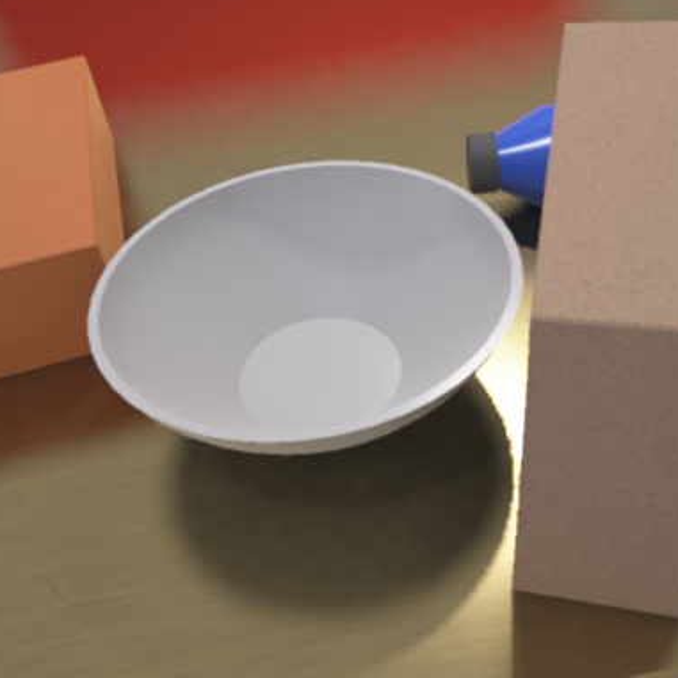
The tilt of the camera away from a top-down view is 47°.
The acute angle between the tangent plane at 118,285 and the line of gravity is 23°.
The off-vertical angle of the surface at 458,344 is 41°.
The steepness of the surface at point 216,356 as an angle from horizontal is 44°.
